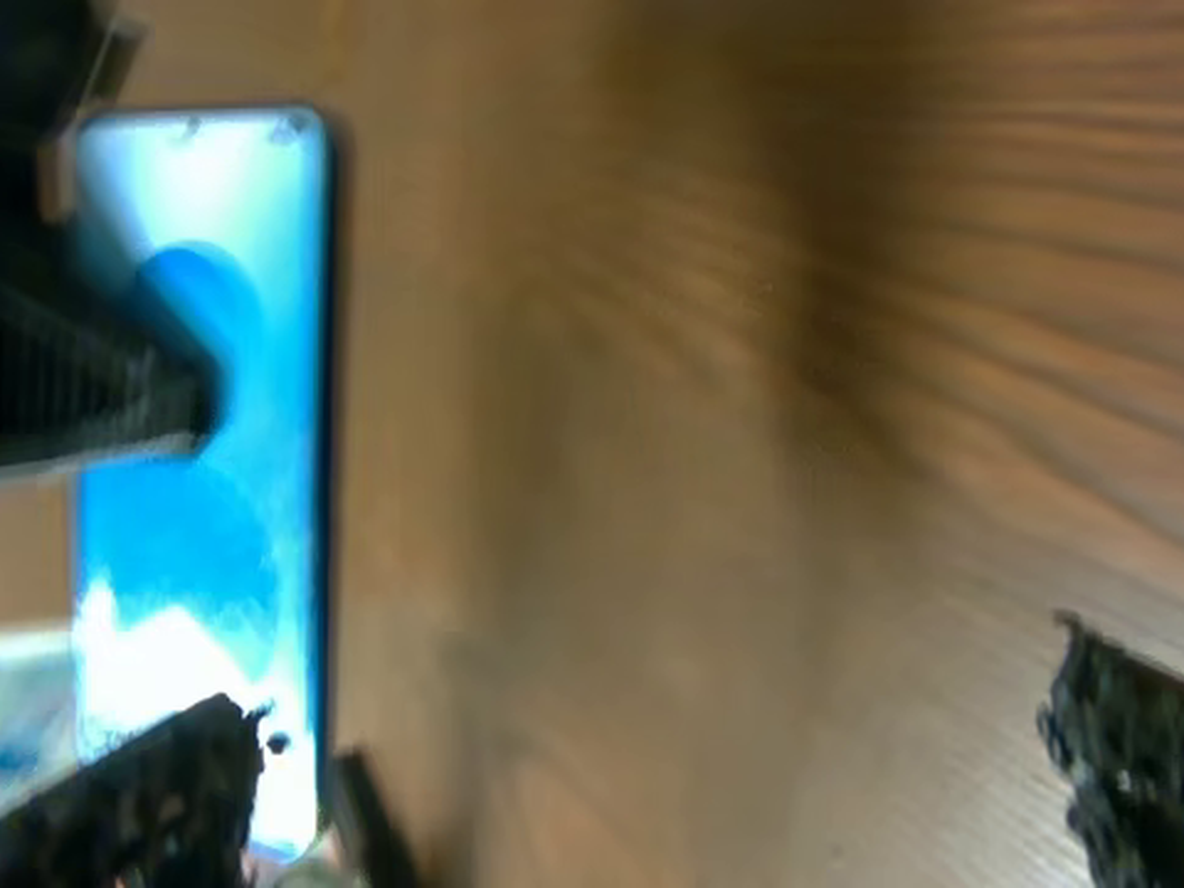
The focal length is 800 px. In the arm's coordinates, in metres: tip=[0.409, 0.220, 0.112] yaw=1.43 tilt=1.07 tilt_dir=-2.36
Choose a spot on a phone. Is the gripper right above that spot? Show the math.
Phone: pixel (203, 183)
Where the gripper would land: (1117, 656)
Error right in the picture ≈ -0.091 m
Error up in the picture ≈ 0.094 m
Picture right, in the arm's axes = (cos(yaw), sin(yaw)) = (cos(1.43), sin(1.43)) = (0.140, 0.990)
Picture up, in the arm's axes = (-sin(yaw), cos(yaw)) = (-0.990, 0.140)
Move = error right × picture right + error up × picture up = -0.091 × (0.140, 0.990) + 0.094 × (-0.990, 0.140) = (-0.106, -0.077) m
New position = tip + move = (0.409, 0.220) + (-0.106, -0.077) = (0.303, 0.143) m
Length of the move = √((-0.106)² + (-0.077)²) = 0.131 m
Lined up (within 0.02 m)? 0.131 ≥ 0.02, so no
